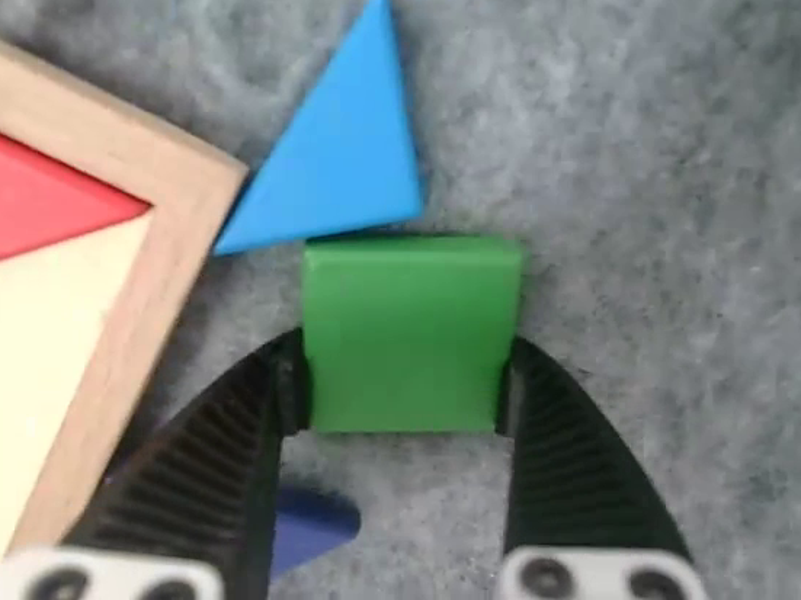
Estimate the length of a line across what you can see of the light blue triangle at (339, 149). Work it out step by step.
Actual span ≈ 2.4 cm
Edge pixels: (292, 118), (422, 203)
Apparent span = sqrt((422 - 292)^2 + (203 - 118)^2) = 155 px
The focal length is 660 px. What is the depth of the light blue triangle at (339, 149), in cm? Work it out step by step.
Distance = focal length * actual span / apparent span = 660 * 2.4 / 155 = 10.2 cm
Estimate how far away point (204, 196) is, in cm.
10.1
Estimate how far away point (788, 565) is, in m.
0.144
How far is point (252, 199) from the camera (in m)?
0.104
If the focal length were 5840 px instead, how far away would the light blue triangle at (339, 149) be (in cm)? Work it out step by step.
Distance = focal length * actual span / apparent span = 5840 * 2.4 / 155 = 90.4 cm
